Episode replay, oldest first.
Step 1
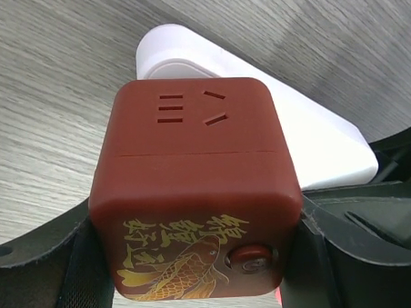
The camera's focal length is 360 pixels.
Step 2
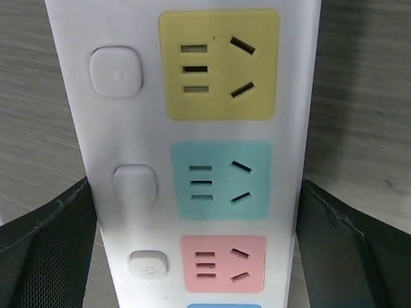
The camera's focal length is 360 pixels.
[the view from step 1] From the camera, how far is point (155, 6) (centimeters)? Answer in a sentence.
Its depth is about 17.3 cm.
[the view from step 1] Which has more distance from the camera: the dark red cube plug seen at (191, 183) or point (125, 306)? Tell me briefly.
Probably point (125, 306).
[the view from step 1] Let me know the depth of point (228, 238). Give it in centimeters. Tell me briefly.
Looks like 9.9 cm.
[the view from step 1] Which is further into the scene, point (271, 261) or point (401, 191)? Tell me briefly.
Looks like point (401, 191).
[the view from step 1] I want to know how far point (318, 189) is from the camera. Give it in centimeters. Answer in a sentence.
The depth is 18.7 cm.
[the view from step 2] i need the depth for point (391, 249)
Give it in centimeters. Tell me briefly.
7.5 cm from the camera.
